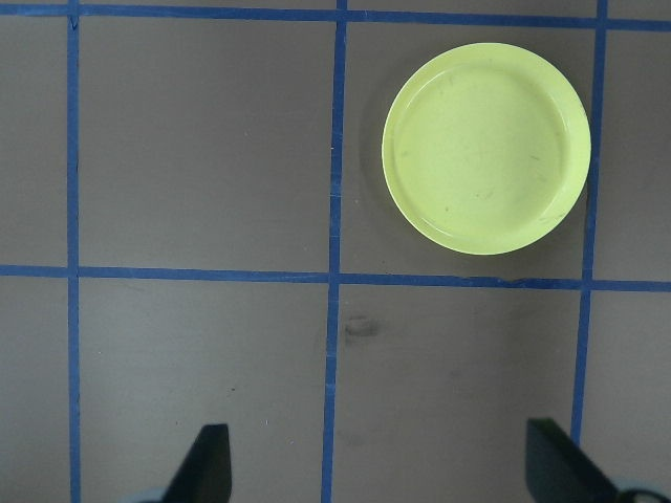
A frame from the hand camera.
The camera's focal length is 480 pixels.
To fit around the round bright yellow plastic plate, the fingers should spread 7.2 inches.
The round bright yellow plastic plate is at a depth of 17.3 inches.
